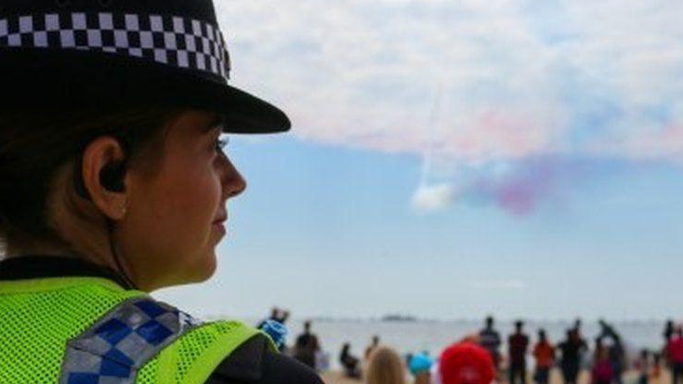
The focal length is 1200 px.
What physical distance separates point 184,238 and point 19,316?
0.23 metres

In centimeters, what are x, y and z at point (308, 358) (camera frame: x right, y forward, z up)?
(-51, 1885, -261)

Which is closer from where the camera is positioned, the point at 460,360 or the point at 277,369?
the point at 277,369

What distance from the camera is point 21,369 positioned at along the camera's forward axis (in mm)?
1295

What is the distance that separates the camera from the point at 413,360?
720 centimetres

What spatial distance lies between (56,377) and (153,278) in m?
0.28

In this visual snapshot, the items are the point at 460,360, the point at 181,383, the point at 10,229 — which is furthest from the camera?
the point at 460,360

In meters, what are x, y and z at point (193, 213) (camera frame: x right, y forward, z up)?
(-0.18, 1.48, -0.03)

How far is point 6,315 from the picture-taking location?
54.0 inches

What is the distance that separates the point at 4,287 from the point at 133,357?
0.24 meters

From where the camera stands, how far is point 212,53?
1528mm

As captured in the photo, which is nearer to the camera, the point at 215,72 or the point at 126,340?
the point at 126,340

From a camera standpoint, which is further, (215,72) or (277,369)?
(215,72)

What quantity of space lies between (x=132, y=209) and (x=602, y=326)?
23.9 metres

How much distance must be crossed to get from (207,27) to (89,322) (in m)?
0.43

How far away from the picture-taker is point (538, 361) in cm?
2470

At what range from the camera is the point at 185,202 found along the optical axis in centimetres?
147

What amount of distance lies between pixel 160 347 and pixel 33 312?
0.17 m

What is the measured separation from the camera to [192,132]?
148 centimetres

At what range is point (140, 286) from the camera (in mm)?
1545

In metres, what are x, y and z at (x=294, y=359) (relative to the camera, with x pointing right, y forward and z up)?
(-0.05, 1.35, -0.19)

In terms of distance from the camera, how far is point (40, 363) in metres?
1.29

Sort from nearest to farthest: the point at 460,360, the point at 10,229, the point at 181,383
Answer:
1. the point at 181,383
2. the point at 10,229
3. the point at 460,360
